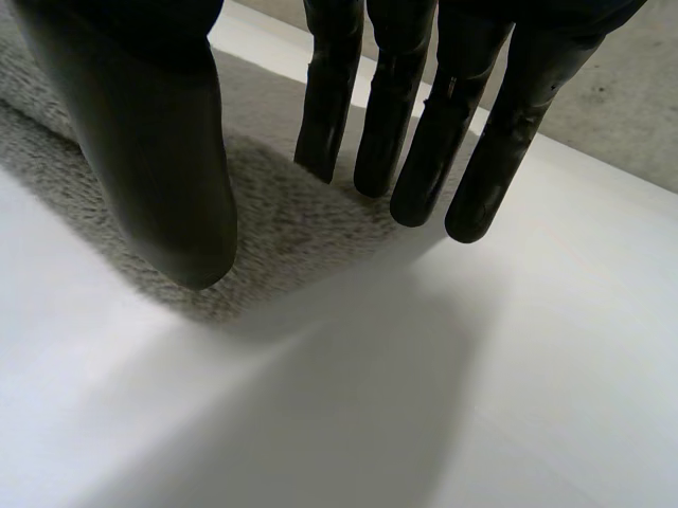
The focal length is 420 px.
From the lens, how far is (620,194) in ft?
1.530

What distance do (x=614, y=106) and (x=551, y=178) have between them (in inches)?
6.53

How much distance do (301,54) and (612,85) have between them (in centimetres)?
41.5

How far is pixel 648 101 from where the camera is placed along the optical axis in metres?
0.500

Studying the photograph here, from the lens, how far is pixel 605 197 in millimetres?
450

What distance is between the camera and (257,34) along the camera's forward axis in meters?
0.633

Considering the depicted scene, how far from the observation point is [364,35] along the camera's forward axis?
686mm

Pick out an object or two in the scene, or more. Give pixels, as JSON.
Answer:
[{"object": "towel", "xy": [266, 202]}]

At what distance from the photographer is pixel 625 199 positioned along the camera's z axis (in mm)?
456

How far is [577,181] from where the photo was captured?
46.8 centimetres

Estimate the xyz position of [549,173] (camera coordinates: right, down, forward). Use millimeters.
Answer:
(242, -88, 469)

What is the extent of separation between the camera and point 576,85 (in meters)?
0.536

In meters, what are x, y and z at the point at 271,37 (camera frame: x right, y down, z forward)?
(-0.097, -0.324, 0.632)

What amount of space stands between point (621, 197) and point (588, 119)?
0.141 m

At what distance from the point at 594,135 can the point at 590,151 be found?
2.1cm
